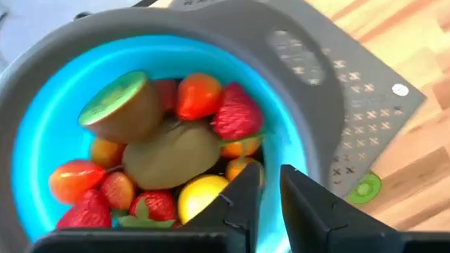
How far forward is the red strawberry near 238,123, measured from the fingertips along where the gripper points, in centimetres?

Close to 6.6 centimetres.

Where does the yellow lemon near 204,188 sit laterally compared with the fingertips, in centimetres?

About 3.9 centimetres left, I think.

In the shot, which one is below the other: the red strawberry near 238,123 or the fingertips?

In the shot, the fingertips are below the red strawberry near 238,123.

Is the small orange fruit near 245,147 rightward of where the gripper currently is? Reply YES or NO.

NO

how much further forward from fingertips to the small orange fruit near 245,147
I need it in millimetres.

About 81 millimetres.

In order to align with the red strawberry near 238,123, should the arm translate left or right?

I'd say left.

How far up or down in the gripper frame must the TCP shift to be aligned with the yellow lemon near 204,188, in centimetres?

Move the gripper 4.0 centimetres down.

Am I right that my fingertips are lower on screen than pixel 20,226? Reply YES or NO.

NO.

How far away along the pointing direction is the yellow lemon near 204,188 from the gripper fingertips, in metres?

Looks like 0.059 metres.

